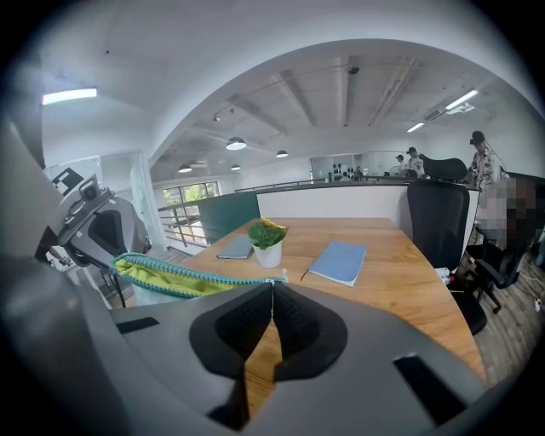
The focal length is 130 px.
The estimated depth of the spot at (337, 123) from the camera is 416.0 centimetres.
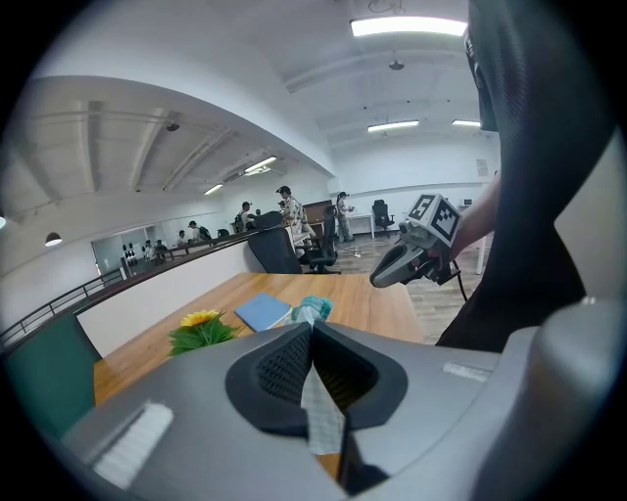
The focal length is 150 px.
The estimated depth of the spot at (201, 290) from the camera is 70.6 centimetres.
